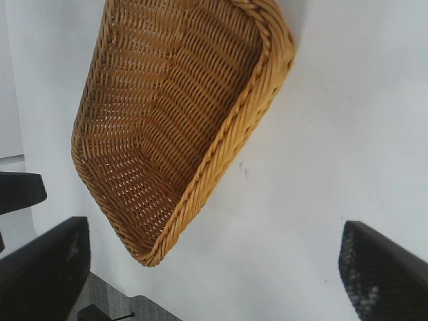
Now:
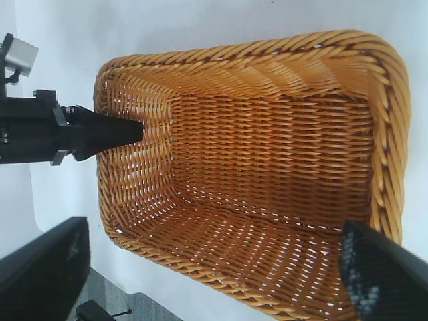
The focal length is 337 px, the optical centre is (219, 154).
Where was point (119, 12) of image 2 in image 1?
hidden
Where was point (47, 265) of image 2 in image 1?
on the gripper
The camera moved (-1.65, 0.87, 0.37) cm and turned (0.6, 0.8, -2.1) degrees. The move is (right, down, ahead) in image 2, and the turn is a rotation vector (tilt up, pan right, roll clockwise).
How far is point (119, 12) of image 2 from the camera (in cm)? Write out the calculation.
Match in image 1: hidden, so can't triangulate
Estimated depth ≈ 43.7 cm
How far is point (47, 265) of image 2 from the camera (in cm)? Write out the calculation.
Match in image 1: it moves with the camera, so can't triangulate
Estimated depth ≈ 9.1 cm
